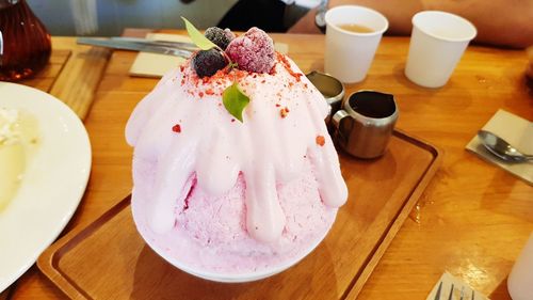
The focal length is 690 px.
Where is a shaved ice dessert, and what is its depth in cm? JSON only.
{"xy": [235, 162], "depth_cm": 41.6}
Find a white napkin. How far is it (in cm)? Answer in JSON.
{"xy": [168, 61], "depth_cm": 71.5}
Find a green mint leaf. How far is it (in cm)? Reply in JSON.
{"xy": [235, 100], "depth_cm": 40.1}
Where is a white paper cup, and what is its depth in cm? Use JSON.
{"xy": [351, 43], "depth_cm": 69.1}
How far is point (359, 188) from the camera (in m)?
0.56
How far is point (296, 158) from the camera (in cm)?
42.4
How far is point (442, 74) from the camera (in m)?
0.71
